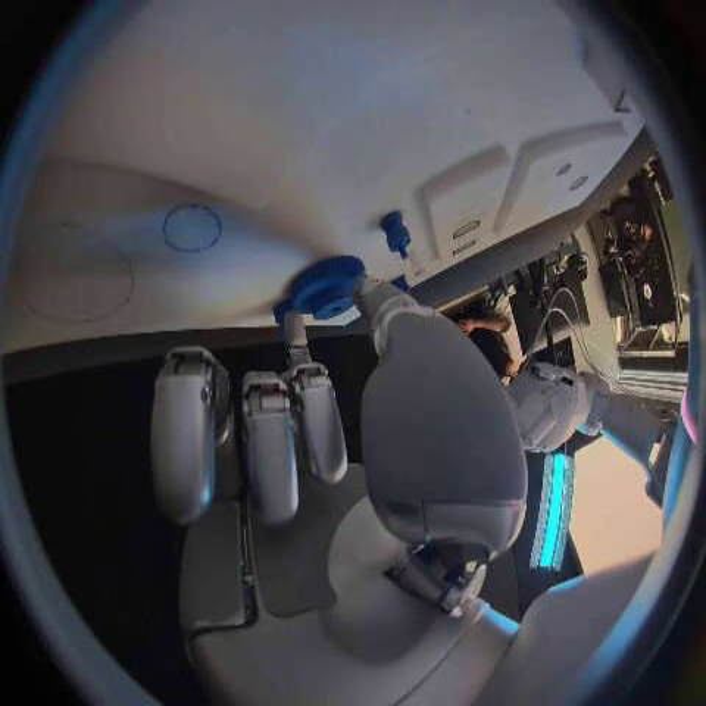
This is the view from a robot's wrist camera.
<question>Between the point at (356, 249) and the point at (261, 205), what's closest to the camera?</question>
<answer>That's the point at (261, 205).</answer>
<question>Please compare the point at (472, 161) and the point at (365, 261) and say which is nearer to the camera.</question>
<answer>That's the point at (472, 161).</answer>
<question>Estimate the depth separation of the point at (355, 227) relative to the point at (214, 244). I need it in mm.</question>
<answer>My estimate is 34 mm.</answer>
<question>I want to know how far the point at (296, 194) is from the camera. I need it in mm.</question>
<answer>70 mm.</answer>
